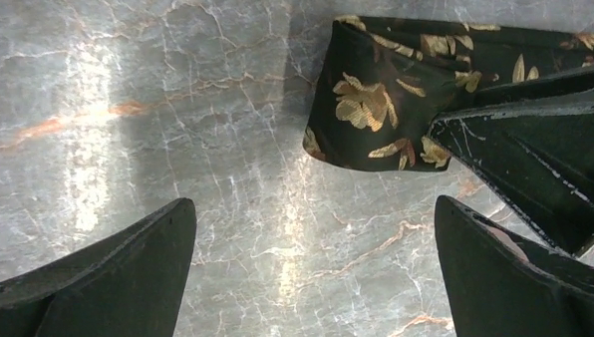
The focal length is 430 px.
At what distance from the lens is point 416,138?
19.7 cm

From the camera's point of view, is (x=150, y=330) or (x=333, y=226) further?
(x=333, y=226)

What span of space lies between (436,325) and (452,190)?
9.0 cm

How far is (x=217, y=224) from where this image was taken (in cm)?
22.0

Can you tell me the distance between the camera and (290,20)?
0.205 metres

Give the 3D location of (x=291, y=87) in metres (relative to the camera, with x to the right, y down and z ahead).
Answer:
(-0.002, -0.040, 0.213)

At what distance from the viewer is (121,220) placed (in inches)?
8.17

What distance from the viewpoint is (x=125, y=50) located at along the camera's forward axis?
190 millimetres

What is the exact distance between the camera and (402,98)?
7.26 inches

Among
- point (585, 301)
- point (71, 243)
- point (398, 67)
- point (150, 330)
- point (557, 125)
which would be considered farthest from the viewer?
point (71, 243)

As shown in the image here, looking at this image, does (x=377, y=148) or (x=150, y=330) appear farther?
(x=377, y=148)

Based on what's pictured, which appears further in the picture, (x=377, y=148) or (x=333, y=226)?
(x=333, y=226)

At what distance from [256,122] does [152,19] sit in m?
0.065

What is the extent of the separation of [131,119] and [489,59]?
0.184 meters

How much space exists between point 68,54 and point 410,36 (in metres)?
0.156

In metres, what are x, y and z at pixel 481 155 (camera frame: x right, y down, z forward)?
(0.080, -0.006, 0.182)

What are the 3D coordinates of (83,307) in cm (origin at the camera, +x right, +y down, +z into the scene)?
(-3.9, 2.5, 8.1)

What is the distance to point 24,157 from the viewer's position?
190 mm

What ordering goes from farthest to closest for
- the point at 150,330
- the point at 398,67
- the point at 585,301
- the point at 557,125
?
the point at 398,67
the point at 557,125
the point at 150,330
the point at 585,301

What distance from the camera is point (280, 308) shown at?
0.242 m

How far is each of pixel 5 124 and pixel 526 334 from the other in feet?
0.666

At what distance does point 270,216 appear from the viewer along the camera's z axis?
22.7 centimetres

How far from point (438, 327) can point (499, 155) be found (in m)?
0.147
